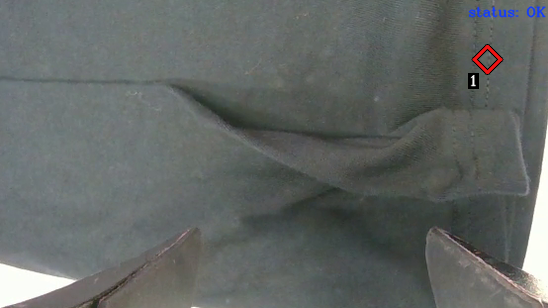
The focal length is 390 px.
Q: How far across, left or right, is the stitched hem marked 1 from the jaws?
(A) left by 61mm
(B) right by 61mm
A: B
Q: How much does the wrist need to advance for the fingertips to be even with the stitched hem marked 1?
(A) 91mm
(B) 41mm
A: B
